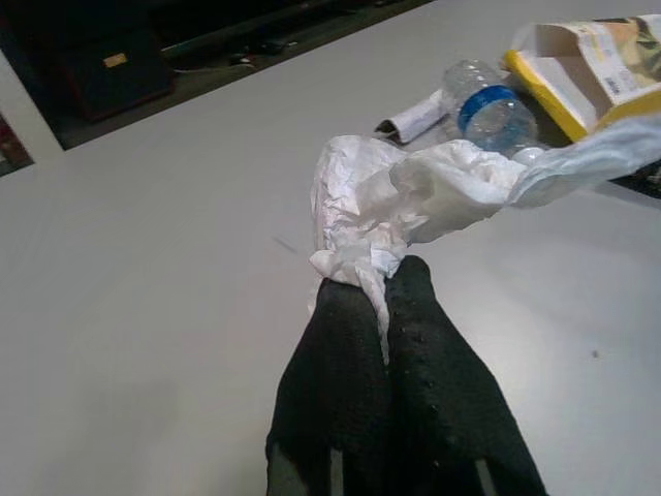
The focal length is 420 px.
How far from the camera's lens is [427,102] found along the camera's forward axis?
0.39m

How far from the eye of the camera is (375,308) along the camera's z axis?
2.89 inches

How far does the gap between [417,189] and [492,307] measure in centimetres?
15.3

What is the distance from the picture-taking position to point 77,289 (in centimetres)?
29.8

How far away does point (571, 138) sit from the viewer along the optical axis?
1.023 feet

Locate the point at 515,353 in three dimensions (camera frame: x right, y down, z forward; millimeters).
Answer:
(86, 51, 201)

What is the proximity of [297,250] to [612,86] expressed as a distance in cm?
26.6

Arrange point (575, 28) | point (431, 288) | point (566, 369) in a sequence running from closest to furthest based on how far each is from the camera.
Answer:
point (431, 288), point (566, 369), point (575, 28)

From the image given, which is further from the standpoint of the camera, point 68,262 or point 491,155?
point 68,262

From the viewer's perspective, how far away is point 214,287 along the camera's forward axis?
27.4cm

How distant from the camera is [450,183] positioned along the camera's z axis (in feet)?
0.29

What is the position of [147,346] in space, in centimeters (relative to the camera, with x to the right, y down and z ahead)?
(-11.0, 5.8, 24.3)

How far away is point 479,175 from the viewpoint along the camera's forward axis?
0.294 ft

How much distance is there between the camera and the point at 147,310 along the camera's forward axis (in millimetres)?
268

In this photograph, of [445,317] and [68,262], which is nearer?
[445,317]

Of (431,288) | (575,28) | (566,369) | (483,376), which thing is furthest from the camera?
(575,28)

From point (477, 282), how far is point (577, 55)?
0.21 m

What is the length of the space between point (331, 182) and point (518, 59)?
0.29 meters

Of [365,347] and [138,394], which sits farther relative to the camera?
[138,394]

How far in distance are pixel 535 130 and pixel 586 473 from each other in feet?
0.79

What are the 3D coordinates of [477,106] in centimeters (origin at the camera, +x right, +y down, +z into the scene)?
(10.9, -10.8, 32.2)

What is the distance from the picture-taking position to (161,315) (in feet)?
0.86
